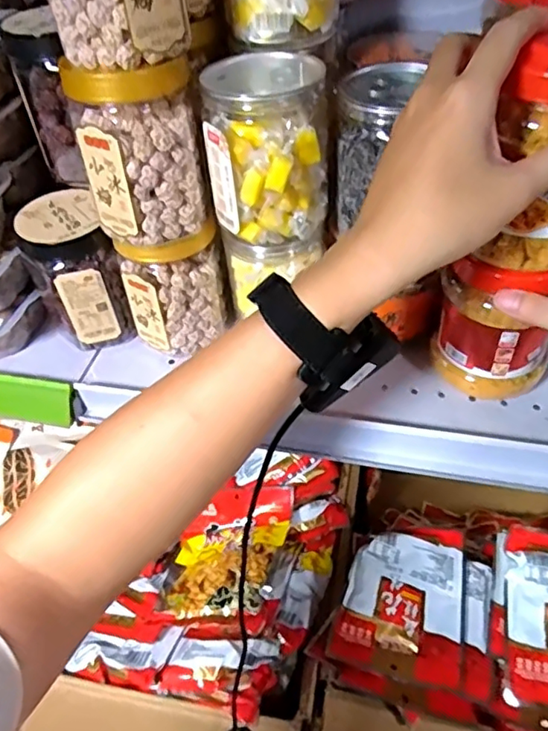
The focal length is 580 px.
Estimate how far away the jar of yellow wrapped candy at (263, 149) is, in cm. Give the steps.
Opposite edges: (258, 52), (271, 246)
Real size ≈ 14.6 cm
Size in the image = √((271 - 258)² + (246 - 52)²) = 194 px
Distance from the camera = focal length × real size / size in the image = 580 × 14.6 / 194 = 43.6 cm
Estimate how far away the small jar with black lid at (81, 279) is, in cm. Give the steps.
Opposite edges: (43, 195), (108, 345)
Real size ≈ 15.0 cm
Size in the image = √((108 - 43)² + (345 - 195)²) = 163 px
Distance from the camera = focal length × real size / size in the image = 580 × 15.0 / 163 = 53.4 cm
